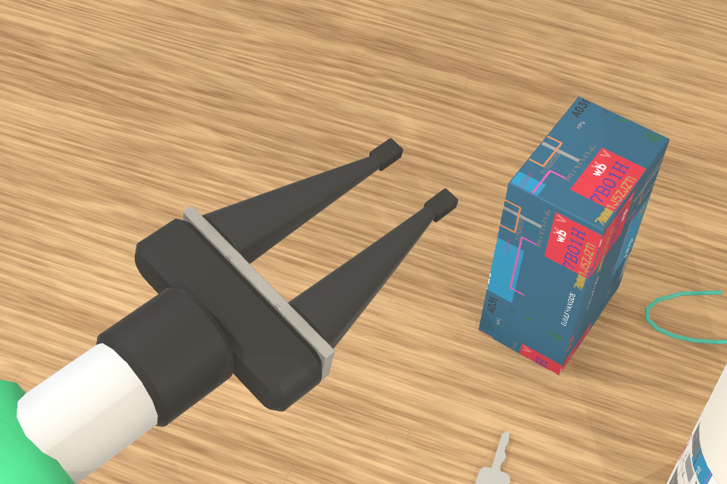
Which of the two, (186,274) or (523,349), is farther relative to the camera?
(523,349)

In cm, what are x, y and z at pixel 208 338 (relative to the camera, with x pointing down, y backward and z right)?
(4.2, -53.9, -6.8)

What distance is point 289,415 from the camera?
79.7 centimetres

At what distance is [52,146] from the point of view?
0.936 m

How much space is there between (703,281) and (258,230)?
41.8 centimetres

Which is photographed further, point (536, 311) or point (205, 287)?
point (536, 311)

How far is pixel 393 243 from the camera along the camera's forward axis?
23.57 inches

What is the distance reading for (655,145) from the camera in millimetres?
748

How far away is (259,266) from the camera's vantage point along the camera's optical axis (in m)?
0.872

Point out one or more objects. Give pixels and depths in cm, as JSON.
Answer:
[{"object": "box", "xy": [569, 232], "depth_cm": 72.2}]

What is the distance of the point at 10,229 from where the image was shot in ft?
2.897

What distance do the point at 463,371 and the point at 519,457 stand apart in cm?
7.2

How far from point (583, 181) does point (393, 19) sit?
0.368m

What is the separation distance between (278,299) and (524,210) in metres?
0.219

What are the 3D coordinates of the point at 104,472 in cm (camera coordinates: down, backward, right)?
(14.4, -76.5, -16.2)

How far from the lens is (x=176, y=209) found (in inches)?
35.50

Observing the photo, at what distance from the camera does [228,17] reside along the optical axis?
3.399ft

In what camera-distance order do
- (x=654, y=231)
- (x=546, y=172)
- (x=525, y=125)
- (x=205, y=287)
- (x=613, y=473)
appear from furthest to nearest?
(x=525, y=125) → (x=654, y=231) → (x=613, y=473) → (x=546, y=172) → (x=205, y=287)
